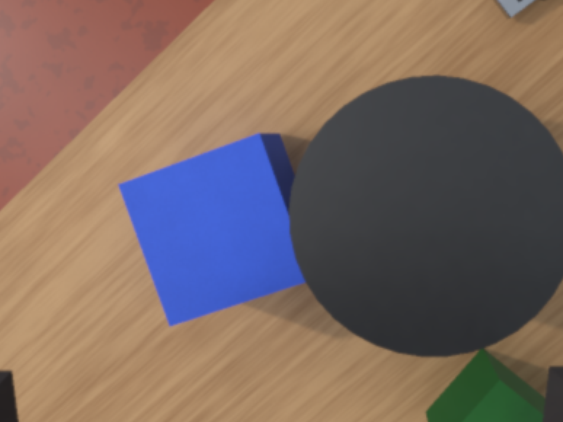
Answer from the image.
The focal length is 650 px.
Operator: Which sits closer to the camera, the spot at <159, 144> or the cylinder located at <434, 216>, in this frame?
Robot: the cylinder located at <434, 216>
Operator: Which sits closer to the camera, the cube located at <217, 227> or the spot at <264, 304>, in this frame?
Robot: the cube located at <217, 227>
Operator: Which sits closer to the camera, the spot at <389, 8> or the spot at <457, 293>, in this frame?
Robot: the spot at <457, 293>
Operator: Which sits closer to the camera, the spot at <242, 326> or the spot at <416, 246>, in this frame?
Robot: the spot at <416, 246>
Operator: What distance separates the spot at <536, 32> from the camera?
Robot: 213mm
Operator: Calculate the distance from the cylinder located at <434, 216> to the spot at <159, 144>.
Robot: 121mm
